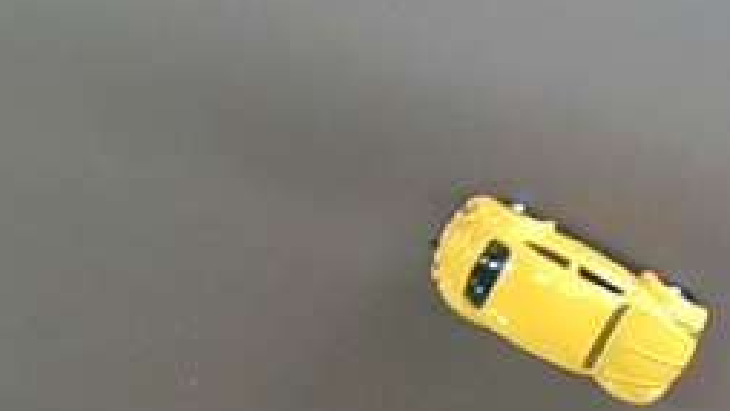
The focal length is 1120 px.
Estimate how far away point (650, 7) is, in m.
0.402
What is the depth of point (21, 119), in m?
0.428
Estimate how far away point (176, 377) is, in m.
0.459
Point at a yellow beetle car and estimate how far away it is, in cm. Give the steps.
Position in the image: (567, 297)
Endpoints: (437, 235), (689, 361)
Size in the image = √((689 - 437)² + (361 - 235)²) = 282 px
Real size ≈ 10.6 cm
Depth = focal length · real size / size in the image = 1120 · 10.6 / 282 = 42.1 cm
